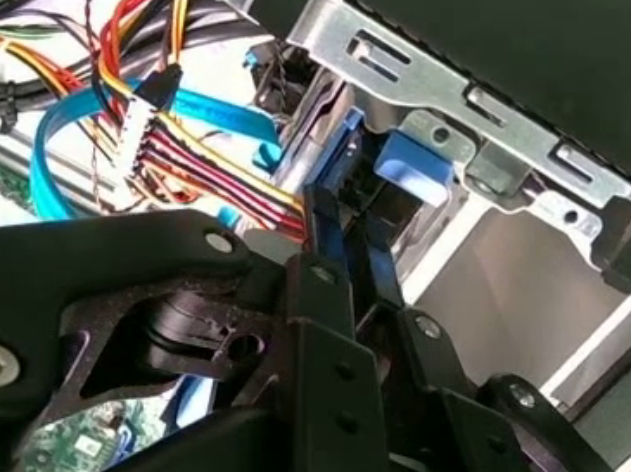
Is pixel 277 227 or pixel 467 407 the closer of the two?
pixel 467 407

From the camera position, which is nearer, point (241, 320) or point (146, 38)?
point (241, 320)

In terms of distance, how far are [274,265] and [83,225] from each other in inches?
1.49

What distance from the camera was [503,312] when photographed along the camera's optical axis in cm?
25.2

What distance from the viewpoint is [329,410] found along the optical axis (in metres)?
0.084

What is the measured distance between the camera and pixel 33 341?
0.242 feet

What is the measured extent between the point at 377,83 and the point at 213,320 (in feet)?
0.194

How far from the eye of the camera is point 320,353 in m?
0.094

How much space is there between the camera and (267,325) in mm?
114

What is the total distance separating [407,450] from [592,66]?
0.079 meters

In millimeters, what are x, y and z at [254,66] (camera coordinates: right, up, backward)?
(-26, 72, -296)

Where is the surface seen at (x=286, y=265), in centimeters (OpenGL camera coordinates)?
(-0.5, -0.5, -12.5)

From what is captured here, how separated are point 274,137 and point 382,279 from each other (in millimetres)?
88

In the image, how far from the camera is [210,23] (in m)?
0.228

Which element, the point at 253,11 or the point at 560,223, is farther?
the point at 560,223

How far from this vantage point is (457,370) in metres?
0.120

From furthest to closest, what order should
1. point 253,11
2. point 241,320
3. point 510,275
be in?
point 510,275 > point 253,11 > point 241,320

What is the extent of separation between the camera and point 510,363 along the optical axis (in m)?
0.227

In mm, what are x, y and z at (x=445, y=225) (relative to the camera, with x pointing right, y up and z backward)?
(31, 2, -166)

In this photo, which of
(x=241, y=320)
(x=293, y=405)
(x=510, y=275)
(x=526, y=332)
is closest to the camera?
(x=293, y=405)

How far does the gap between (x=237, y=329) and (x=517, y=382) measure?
5.2cm

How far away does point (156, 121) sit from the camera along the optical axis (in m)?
0.143

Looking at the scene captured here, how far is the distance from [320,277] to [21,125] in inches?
9.53
